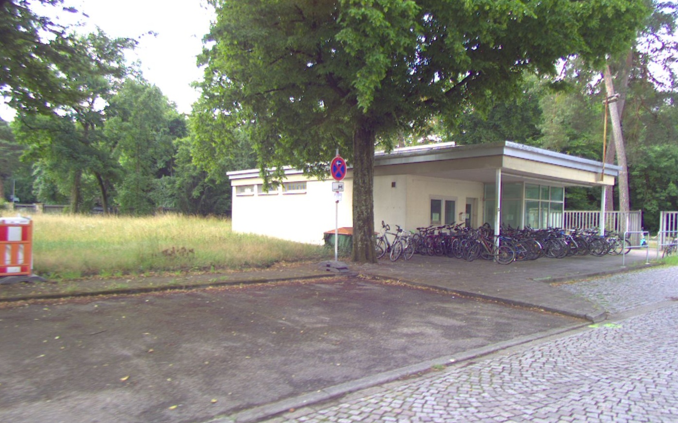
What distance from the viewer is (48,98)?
33.9 feet

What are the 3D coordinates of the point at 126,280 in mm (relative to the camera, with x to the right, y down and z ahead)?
(-4111, 1287, 9063)

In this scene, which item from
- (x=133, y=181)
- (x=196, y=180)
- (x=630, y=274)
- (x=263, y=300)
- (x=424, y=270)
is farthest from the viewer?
(x=196, y=180)

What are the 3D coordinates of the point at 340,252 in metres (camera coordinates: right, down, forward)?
(0.03, 1.28, 15.67)

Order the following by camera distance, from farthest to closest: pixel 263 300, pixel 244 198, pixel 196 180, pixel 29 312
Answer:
pixel 196 180 > pixel 244 198 > pixel 263 300 > pixel 29 312

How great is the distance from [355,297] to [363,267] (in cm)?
377

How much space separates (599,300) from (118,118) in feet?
171

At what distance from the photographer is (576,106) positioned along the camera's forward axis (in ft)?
123

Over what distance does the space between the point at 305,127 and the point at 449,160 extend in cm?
591

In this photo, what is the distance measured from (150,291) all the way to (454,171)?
13122 millimetres

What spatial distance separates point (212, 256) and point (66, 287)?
3988 millimetres

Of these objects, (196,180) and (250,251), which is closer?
(250,251)

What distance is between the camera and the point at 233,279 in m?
9.88

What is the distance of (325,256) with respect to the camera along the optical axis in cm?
1480

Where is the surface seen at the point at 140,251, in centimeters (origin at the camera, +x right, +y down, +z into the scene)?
(-446, 87, 1053)

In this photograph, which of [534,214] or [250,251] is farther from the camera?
[534,214]

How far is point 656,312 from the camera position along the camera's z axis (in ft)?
31.1

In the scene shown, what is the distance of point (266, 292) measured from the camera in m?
9.11

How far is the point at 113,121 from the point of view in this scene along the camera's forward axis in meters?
42.7

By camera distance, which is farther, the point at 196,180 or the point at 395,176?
the point at 196,180

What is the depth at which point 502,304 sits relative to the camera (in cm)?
922

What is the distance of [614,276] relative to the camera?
14.9 metres

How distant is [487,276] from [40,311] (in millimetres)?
9832
